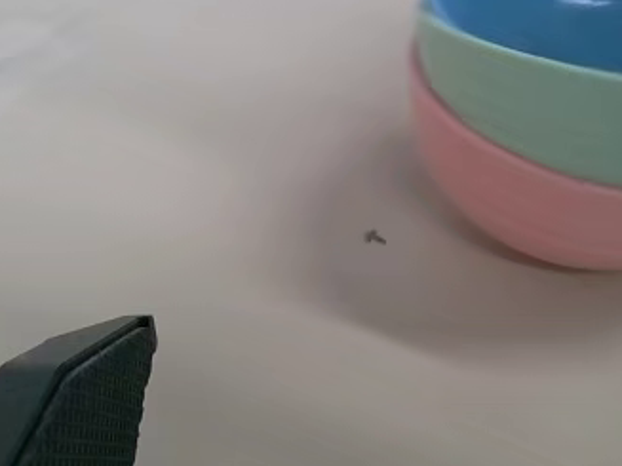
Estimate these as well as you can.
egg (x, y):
No egg in this image
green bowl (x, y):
(x=590, y=113)
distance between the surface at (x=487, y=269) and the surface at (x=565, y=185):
63 millimetres
